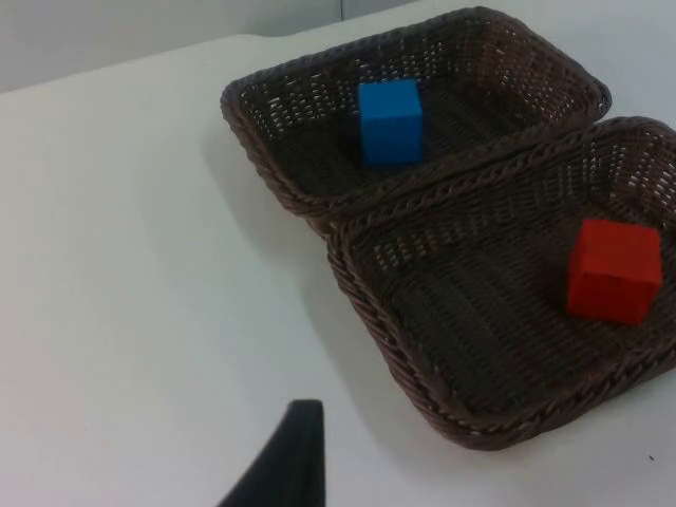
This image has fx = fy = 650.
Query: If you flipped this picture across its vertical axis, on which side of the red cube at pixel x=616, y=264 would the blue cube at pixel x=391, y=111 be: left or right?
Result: right
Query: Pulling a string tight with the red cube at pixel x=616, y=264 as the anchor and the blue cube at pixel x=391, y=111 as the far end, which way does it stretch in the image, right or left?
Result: left
